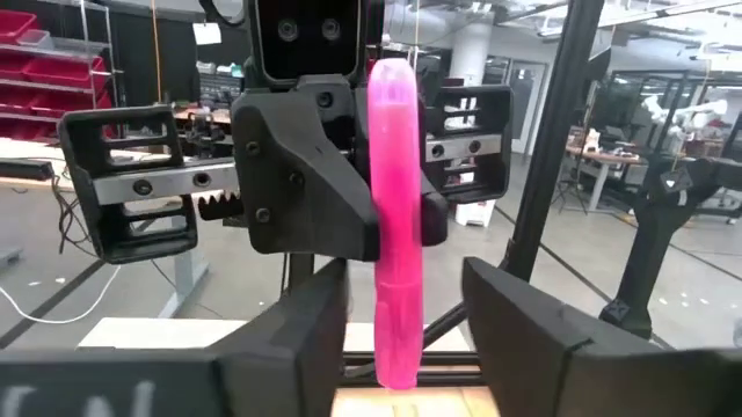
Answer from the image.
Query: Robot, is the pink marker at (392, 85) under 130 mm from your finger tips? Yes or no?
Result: yes
